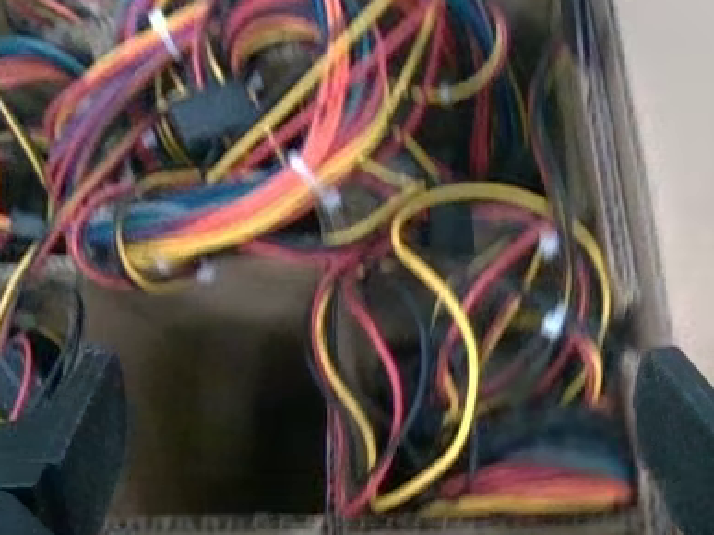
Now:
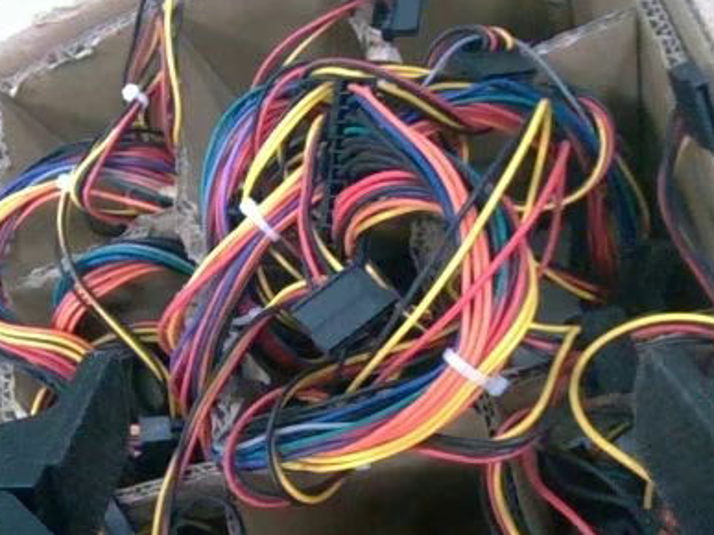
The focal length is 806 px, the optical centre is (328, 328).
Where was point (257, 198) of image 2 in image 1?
[166, 12]
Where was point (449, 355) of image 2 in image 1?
[293, 157]
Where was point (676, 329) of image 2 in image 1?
[510, 209]
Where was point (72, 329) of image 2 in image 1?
out of view
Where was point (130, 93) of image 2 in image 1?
out of view
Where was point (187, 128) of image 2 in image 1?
out of view
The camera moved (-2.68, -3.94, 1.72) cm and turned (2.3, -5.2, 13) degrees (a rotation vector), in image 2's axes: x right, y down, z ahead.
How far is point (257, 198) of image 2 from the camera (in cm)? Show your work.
Same point in image 1: (166, 12)
Lens distortion: small
Corrected for the turn = (166, 12) rotated by (-2.3, 5.2, -13) degrees = (181, 88)
Shift in y = 88 - 198 = -110 px
Pixels from centre = 88 - 328 = -240 px
Depth = (focal length * move down - pixels from centre * move ahead) / shift = (806 * (-3.94) - (-240) * 1.72) / (-110) = (-3175.64 - (-412.8)) / (-110) = -2762.84 / (-110) = 25.1 cm
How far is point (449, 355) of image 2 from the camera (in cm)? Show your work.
Same point in image 1: (293, 157)
Lens distortion: small
Corrected for the turn = (293, 157) rotated by (-2.3, 5.2, -13) degrees = (332, 194)
Shift in y = 194 - 355 = -161 px
Pixels from centre = 194 - 328 = -134 px
Depth = (focal length * move down - pixels from centre * move ahead) / shift = (806 * (-3.94) - (-134) * 1.72) / (-161) = (-3175.64 - (-230.48)) / (-161) = -2945.16 / (-161) = 18.3 cm
